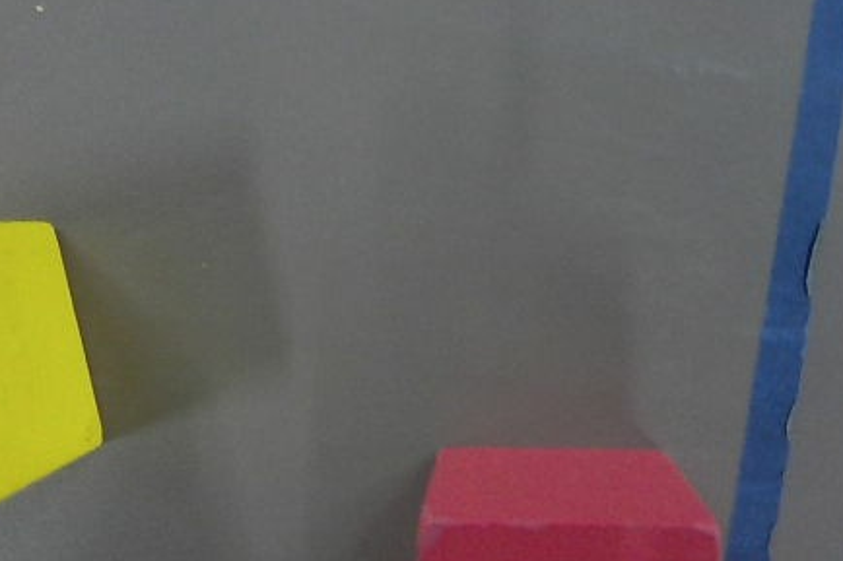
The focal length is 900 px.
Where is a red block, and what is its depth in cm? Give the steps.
Position in the image: (556, 552)
Endpoints: (420, 553), (719, 553)
Size in the image = 719 - 420 = 299 px
Physical size ≈ 4.9 cm
Distance = focal length × physical size / size in the image = 900 × 4.9 / 299 = 14.7 cm
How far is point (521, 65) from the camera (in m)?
0.199
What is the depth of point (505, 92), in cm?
19.9
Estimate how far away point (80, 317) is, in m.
0.198
